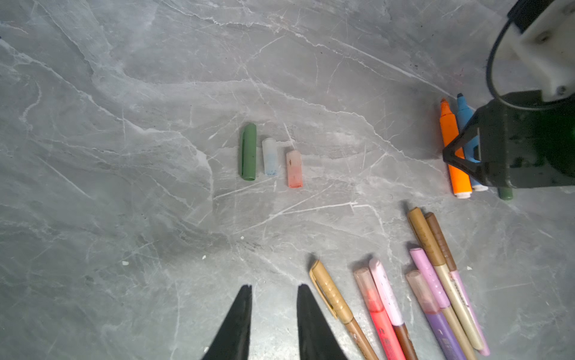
- Should an alarm that triggers when the tan pen seen at (322, 280) is right of the gripper in the camera view stay silent?
- No.
- Trimming the picture strip by strip from its top, does the tan pen seen at (322, 280) survive longer than the green cap seen at (250, 134)?
- Yes.
